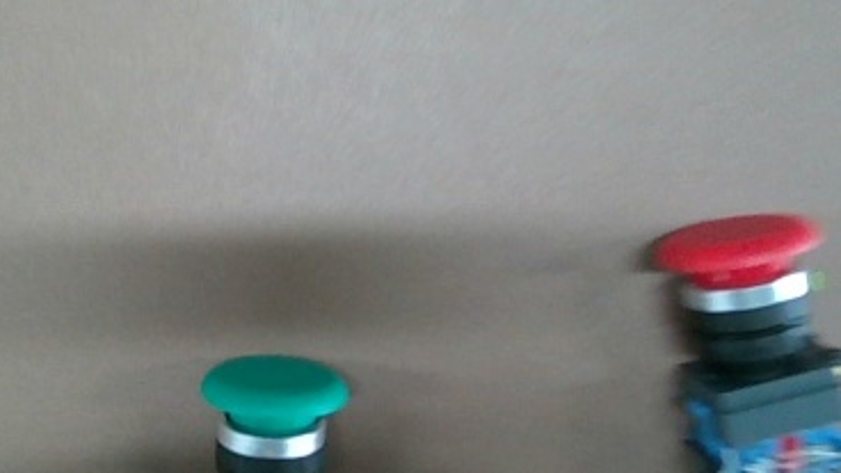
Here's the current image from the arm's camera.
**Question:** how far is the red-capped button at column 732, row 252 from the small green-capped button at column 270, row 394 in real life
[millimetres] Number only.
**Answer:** 124

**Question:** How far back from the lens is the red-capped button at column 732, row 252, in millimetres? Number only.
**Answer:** 225

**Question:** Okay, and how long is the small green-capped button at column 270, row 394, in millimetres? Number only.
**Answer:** 38

